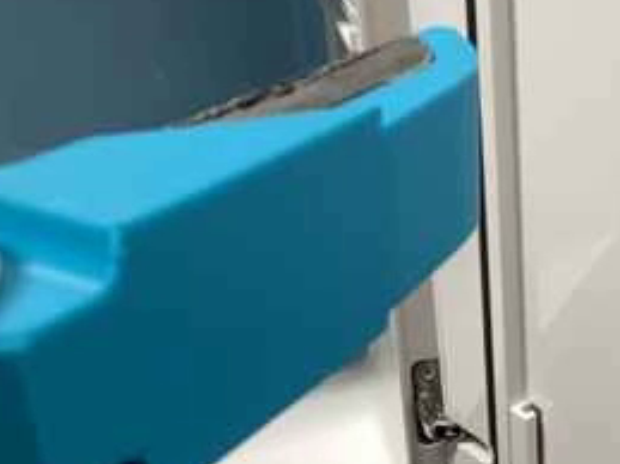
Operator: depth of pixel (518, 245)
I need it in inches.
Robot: 11.3 in
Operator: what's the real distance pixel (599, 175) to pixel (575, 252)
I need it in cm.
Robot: 2.6 cm
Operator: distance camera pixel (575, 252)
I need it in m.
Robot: 0.267 m
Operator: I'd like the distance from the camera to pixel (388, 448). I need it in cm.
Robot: 38.6 cm
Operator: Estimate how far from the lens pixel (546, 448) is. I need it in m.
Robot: 0.308 m
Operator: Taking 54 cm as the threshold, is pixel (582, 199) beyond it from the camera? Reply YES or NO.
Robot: NO
